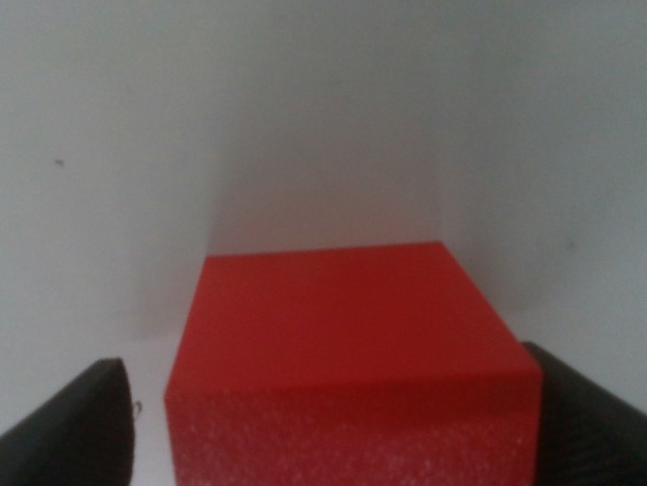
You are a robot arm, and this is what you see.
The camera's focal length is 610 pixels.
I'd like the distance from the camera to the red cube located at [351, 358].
Approx. 96mm
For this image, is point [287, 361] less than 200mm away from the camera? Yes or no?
Yes
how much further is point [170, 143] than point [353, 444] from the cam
Approx. 31mm
